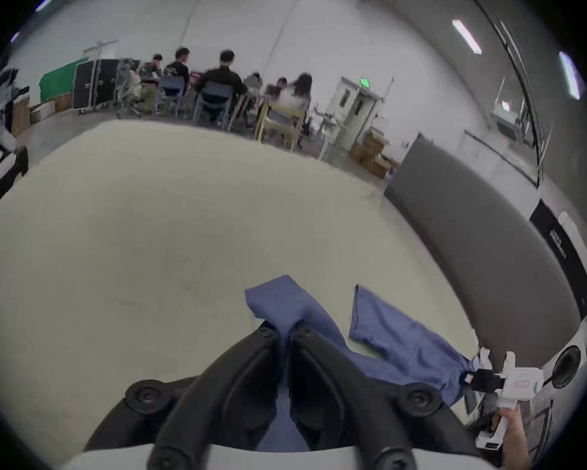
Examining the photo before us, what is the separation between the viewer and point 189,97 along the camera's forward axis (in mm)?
2448

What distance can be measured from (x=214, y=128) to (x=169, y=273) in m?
3.222

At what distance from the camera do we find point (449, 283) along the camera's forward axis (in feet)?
2.319

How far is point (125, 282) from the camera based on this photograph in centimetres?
23.3

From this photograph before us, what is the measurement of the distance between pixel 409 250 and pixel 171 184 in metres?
0.946

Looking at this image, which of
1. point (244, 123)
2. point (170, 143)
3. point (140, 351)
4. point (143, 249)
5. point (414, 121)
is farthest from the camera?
point (414, 121)

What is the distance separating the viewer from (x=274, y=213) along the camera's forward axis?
0.550 m

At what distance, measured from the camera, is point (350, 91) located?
4.590 meters

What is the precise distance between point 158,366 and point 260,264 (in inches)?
10.86

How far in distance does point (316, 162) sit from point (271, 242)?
874 millimetres

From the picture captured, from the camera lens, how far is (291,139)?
9.508 ft

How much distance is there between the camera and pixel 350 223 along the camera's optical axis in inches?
27.41

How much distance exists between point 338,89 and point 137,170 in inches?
240.80

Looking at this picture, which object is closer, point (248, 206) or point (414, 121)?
point (248, 206)

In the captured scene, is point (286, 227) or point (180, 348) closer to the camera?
point (180, 348)

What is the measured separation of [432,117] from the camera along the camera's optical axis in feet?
16.795

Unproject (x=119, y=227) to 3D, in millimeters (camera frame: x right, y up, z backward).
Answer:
(-377, 19, -295)

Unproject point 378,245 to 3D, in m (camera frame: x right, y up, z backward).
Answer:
(0.318, -0.036, -0.665)

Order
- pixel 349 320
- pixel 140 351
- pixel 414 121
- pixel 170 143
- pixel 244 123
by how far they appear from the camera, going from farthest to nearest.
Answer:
pixel 414 121
pixel 244 123
pixel 170 143
pixel 349 320
pixel 140 351

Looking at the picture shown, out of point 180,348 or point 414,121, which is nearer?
point 180,348

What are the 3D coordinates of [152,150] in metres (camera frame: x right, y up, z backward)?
(-0.558, 0.345, -0.569)

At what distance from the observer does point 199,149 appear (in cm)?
69.6

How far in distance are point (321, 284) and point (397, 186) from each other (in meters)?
1.117
